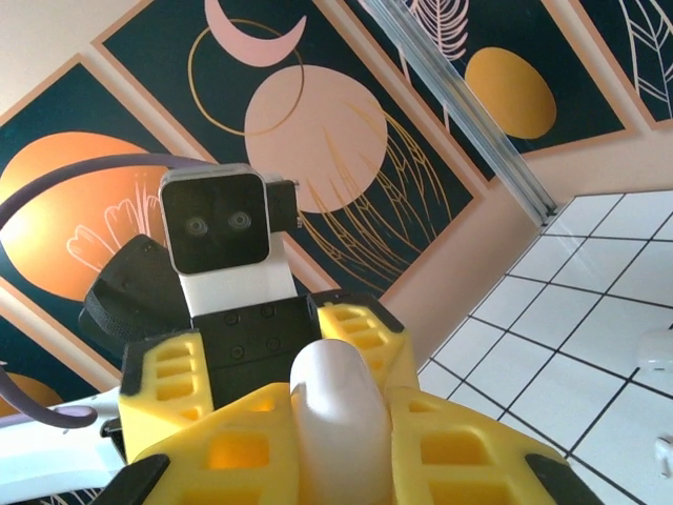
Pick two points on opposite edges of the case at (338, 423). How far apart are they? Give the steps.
Physical size ~ 1.6 cm
Endpoints: (297, 429), (388, 416)
Size in pixels = sqrt((388 - 297)**2 + (429 - 416)**2) = 92 px
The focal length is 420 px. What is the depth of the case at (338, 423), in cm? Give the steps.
Depth = focal length * physical size / size in pixels = 420 * 1.6 / 92 = 7.3 cm
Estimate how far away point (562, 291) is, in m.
0.599
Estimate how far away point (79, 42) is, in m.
0.631
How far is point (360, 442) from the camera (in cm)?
6.9
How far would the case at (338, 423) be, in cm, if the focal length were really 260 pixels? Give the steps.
Depth = focal length * physical size / size in pixels = 260 * 1.6 / 92 = 4.5 cm
